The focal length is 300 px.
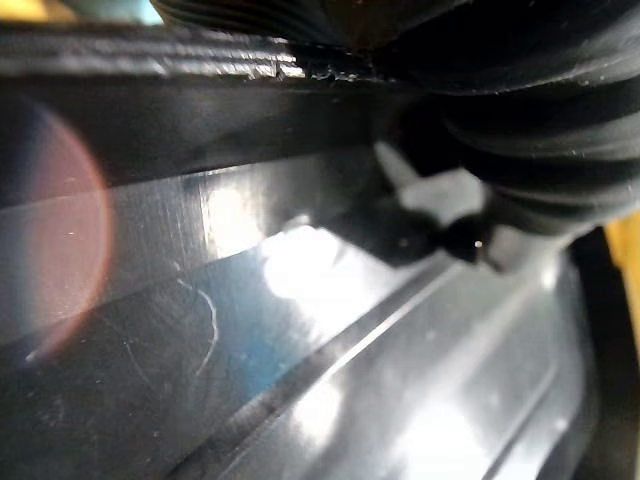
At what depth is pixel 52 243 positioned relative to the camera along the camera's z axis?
0.271 ft

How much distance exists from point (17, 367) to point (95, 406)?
3.1cm

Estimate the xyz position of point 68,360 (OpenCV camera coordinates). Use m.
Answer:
(-0.061, 0.026, 0.071)

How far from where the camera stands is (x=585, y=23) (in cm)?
4.2

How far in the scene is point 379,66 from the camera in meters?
0.065

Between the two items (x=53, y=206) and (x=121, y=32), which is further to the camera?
(x=53, y=206)

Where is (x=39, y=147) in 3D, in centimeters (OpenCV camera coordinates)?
(-7.1, -2.5, 7.5)

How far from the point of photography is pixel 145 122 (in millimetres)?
78

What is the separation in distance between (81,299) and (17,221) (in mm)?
24

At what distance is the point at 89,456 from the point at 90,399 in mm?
20

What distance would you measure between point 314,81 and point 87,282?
0.241 feet

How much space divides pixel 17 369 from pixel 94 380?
0.021 m

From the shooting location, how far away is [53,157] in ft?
0.269

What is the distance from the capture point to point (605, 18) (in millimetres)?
41

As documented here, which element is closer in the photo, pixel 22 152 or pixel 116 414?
pixel 22 152

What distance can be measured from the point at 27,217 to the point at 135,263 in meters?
0.028

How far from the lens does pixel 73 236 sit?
0.086 meters

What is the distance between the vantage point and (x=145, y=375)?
8.5 centimetres

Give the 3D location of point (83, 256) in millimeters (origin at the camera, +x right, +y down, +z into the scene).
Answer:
(-67, 2, 84)

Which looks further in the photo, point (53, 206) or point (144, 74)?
point (53, 206)

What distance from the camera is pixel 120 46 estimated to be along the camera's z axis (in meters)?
0.044
